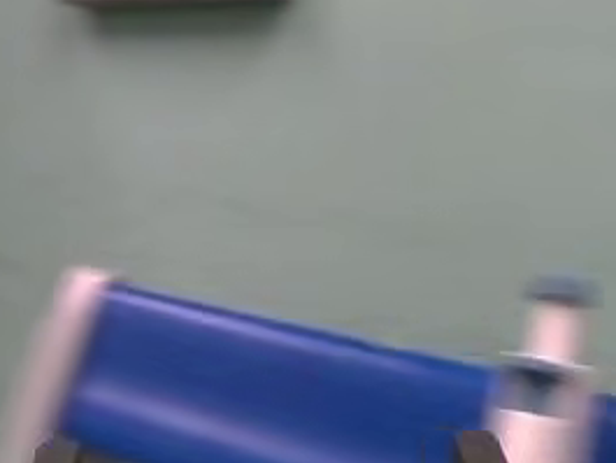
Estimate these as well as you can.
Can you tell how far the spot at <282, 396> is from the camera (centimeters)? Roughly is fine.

35

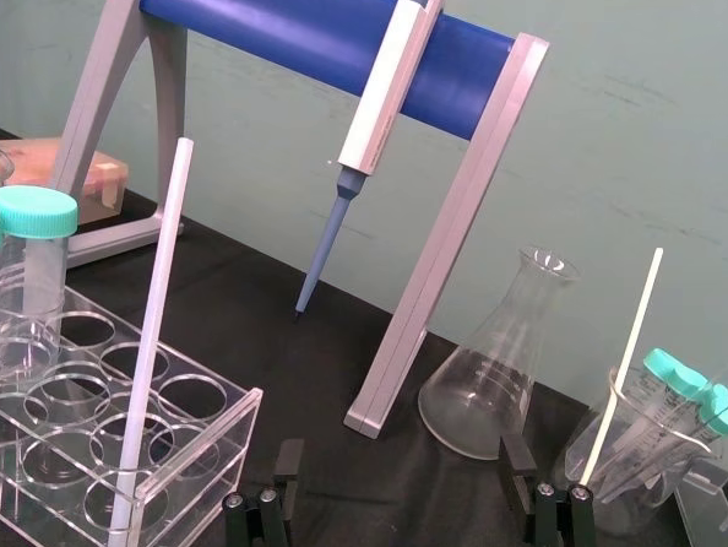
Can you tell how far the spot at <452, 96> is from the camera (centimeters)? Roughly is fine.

31

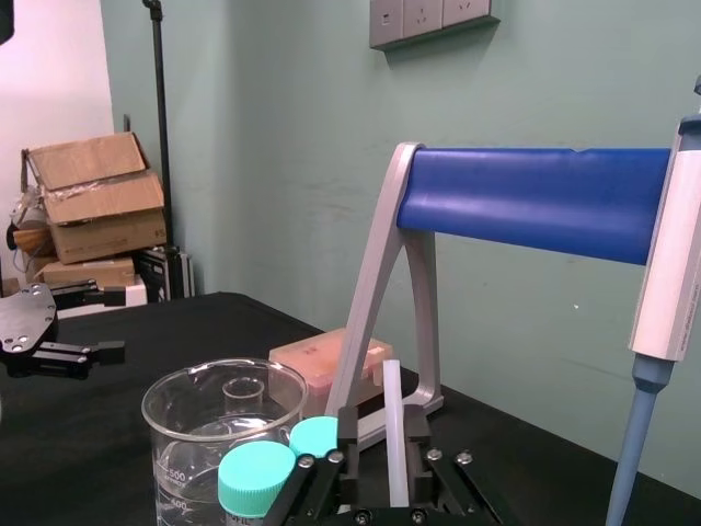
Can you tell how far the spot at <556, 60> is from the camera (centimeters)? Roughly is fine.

63

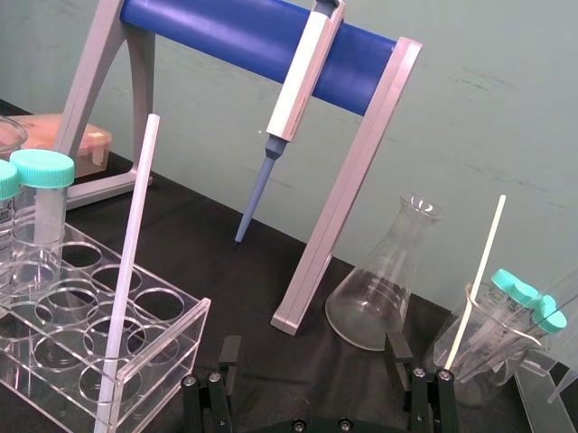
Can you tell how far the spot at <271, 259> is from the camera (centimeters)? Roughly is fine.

44

